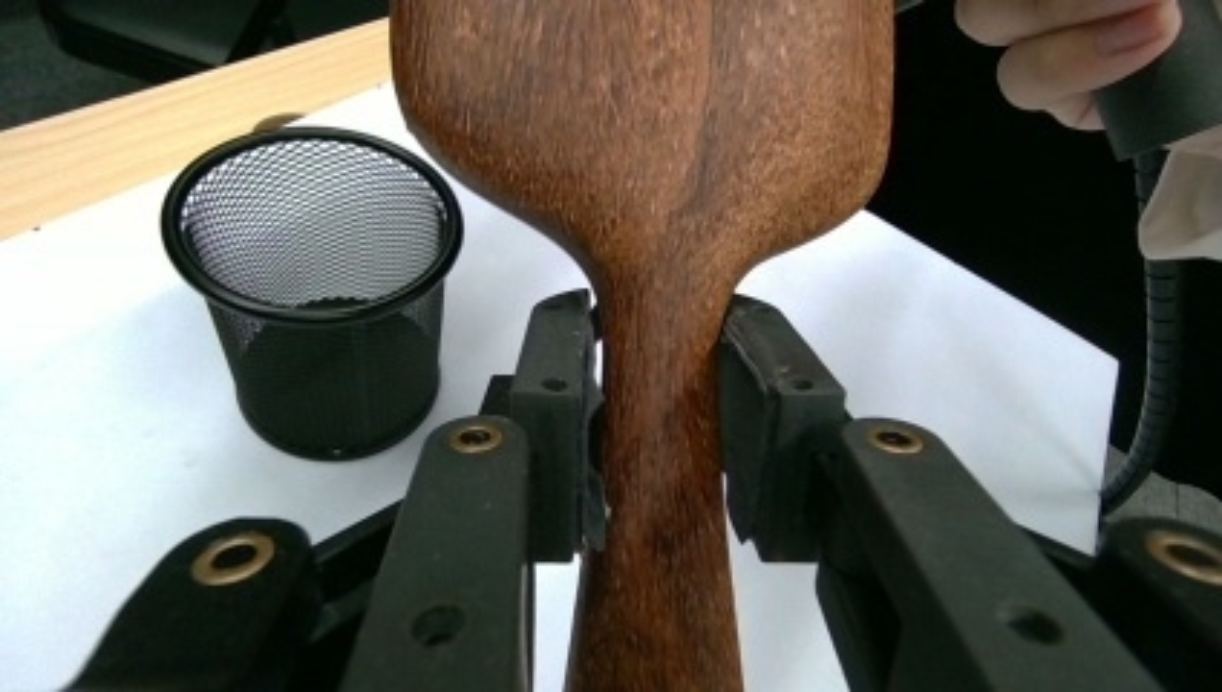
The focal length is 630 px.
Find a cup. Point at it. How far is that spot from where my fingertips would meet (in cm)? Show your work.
Where the fingertips would meet: pixel (666, 357), depth ≈ 11.2 cm
Cup: pixel (312, 220), depth ≈ 25.2 cm
Forward = object depth − fingertip depth = 25.2 − 11.2 = 14.0 cm
Right of the fingertips ≈ -13.0 cm
Down from the fingertips ≈ -5.3 cm
Total distance = √(forward² + right² + down²) = √(14.0² + (-13.0)² + (-5.3)²) = 19.8 cm
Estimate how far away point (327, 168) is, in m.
0.23
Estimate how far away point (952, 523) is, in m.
0.06
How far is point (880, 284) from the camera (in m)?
0.42
